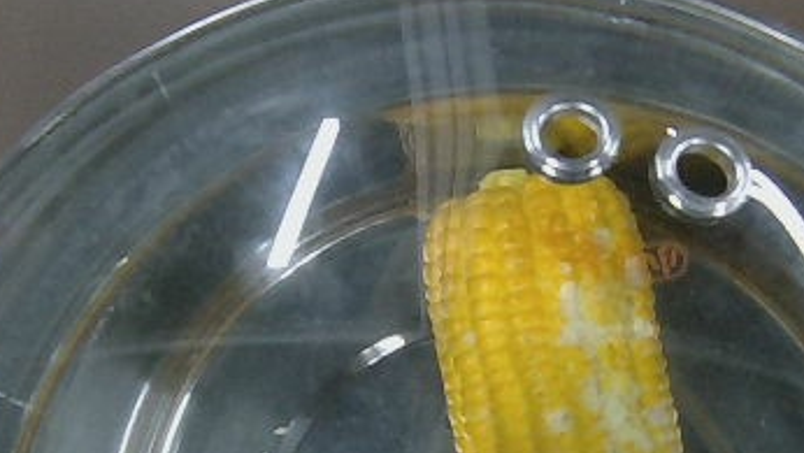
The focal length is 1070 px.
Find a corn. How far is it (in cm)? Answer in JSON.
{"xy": [537, 261], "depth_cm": 23.3}
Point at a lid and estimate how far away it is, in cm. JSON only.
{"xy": [593, 238], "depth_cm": 23.4}
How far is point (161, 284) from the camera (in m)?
0.223
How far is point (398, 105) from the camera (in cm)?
20.9
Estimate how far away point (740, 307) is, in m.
0.249
